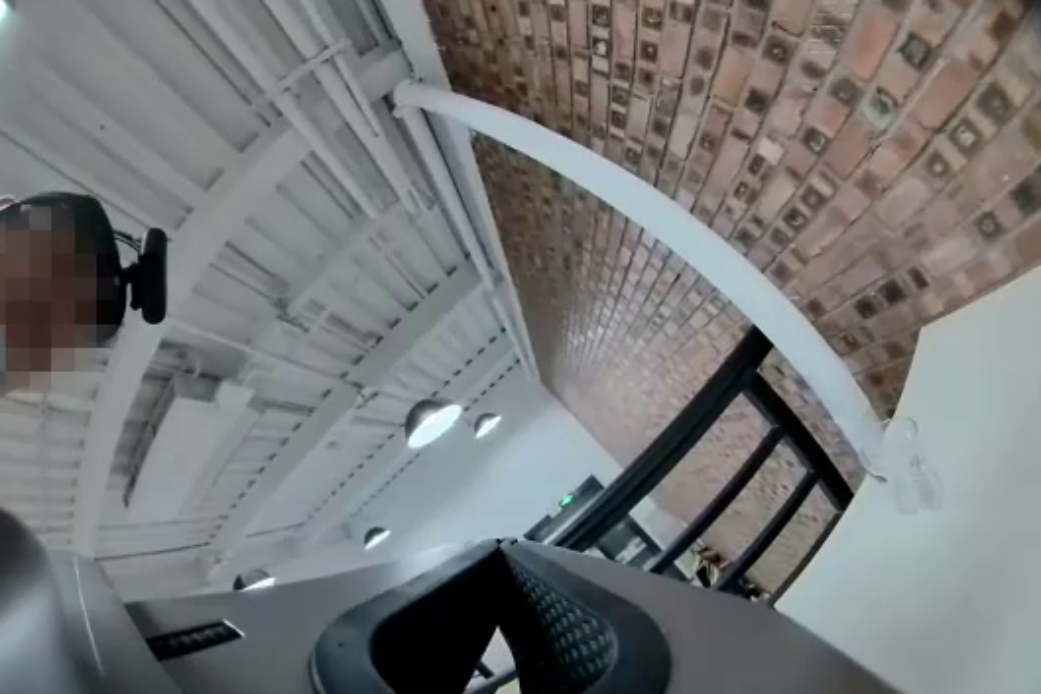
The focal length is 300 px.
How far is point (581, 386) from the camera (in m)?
3.562
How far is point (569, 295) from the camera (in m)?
1.827
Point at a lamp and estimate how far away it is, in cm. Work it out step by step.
Location: (431, 419)
Opposite edges: (407, 441), (447, 401)
Size in the image = √((447 − 407)² + (441 − 401)²) = 57 px
Physical size ≈ 46.0 cm
Distance = focal length × physical size / size in the image = 300 × 46.0 / 57 = 242.1 cm
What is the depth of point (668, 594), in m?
0.065
